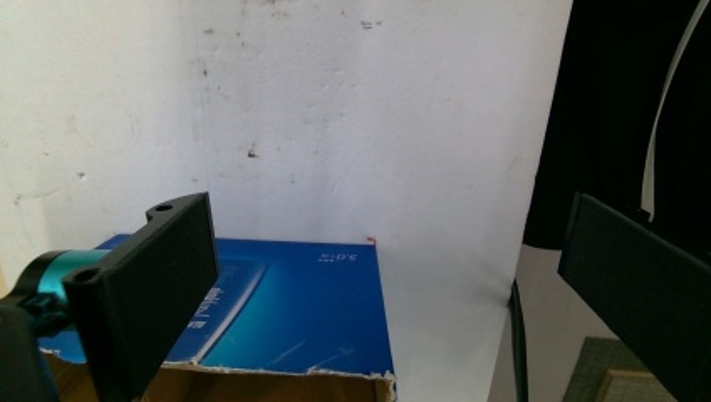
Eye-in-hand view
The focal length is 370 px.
Operator: the depth at point <354, 52>?
Robot: 0.296 meters
Operator: what depth is point <586, 377> at
Robot: 1.344 meters
Operator: Give me the range from the camera to point <317, 228>.
Robot: 0.342 meters
Operator: Can you tell how far point <67, 133> is from the camera?
Robot: 0.309 meters
Operator: closer to camera: point <319, 324> or point <114, 196>?
Robot: point <319, 324>
Operator: Determine whether point <170, 129> is located at a distance greater than 0.2 meters from the camera. Write 1 for yes and 0 for no.
Robot: 1
